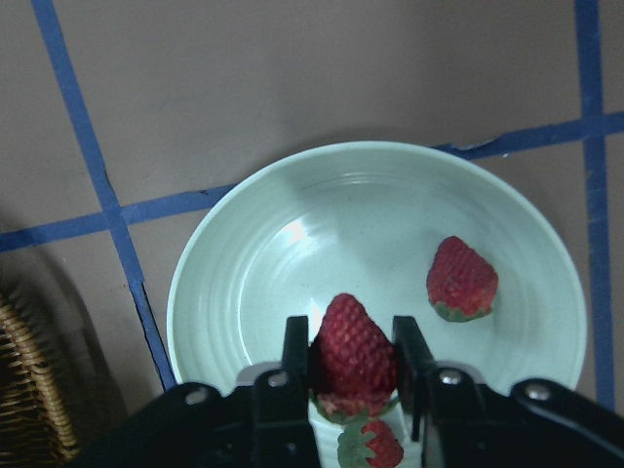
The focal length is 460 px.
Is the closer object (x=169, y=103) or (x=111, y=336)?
(x=169, y=103)

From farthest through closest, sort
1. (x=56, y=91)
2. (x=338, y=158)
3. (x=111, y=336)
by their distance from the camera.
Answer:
1. (x=111, y=336)
2. (x=56, y=91)
3. (x=338, y=158)

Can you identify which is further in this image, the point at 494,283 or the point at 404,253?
the point at 404,253

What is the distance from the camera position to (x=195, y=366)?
0.23m

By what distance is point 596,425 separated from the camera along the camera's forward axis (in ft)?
0.30

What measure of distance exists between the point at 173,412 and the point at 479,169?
0.15m

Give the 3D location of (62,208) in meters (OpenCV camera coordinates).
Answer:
(-0.133, -0.013, 0.235)

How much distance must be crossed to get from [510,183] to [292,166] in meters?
0.10

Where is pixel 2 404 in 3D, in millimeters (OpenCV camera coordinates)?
(-183, 99, 261)

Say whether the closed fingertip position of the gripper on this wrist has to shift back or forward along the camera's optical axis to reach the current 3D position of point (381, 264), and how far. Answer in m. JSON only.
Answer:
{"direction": "forward", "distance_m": 0.067}

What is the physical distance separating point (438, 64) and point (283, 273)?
0.12 meters

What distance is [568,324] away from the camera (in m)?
0.21

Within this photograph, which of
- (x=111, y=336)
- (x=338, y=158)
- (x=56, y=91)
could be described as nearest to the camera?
(x=338, y=158)

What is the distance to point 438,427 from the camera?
8.7 cm

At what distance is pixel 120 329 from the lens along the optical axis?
0.25m

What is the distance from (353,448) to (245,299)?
96 millimetres

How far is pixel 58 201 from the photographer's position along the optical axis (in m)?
0.23

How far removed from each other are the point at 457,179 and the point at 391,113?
44 millimetres

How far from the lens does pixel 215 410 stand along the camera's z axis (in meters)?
0.10

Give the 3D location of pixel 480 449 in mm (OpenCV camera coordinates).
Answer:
(28, 38, 79)

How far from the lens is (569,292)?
204 millimetres

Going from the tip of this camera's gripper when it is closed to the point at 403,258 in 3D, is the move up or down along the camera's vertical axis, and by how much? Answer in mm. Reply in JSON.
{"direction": "up", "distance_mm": 26}

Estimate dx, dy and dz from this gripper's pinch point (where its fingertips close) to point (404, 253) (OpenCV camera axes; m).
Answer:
(0.030, -0.028, 0.064)

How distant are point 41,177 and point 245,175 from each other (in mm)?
105

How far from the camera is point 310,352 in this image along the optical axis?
5.73 inches

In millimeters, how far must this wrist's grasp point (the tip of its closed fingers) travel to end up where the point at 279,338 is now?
89

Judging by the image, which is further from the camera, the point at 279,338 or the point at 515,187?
the point at 279,338
